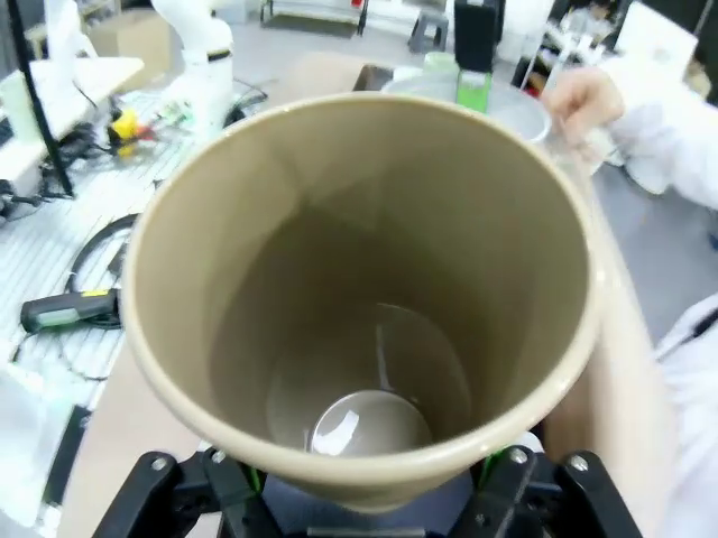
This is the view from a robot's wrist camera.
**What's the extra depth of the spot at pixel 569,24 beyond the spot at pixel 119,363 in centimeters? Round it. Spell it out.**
Two hundred twenty-one centimetres.

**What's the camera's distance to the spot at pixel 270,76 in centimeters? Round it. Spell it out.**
Two hundred sixty centimetres.

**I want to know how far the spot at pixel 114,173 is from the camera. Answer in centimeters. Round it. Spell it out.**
Seventy-four centimetres.

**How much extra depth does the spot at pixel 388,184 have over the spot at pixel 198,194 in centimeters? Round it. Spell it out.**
Three centimetres.

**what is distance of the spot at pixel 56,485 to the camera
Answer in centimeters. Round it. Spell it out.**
Thirty-seven centimetres.

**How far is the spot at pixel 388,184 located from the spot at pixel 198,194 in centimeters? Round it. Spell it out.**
Six centimetres.

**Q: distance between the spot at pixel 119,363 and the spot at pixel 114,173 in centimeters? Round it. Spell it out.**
Fifty-six centimetres.

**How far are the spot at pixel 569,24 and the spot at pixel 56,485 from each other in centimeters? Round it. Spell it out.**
Three hundred eighty-four centimetres.

